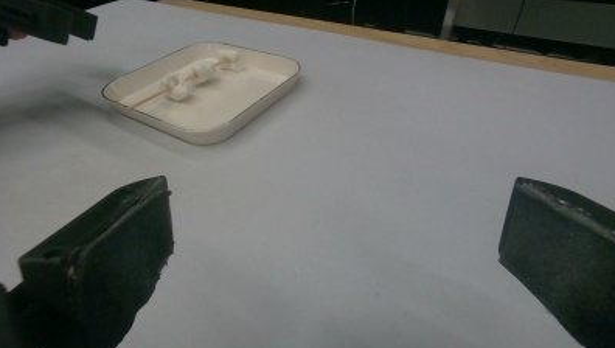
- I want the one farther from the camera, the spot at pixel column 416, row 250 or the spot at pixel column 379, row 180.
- The spot at pixel column 379, row 180 sits farther back.
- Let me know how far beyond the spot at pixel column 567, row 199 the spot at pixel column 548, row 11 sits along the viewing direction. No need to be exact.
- 131 cm more distance.
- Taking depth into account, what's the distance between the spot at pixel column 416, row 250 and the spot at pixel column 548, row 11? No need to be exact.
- Around 166 cm, point to point.
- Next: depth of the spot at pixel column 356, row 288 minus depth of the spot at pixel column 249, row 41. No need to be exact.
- Approximately -26 cm.
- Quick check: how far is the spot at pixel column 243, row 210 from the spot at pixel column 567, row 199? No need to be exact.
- Estimated: 18 cm.
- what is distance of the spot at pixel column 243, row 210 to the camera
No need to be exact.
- Around 22 cm.
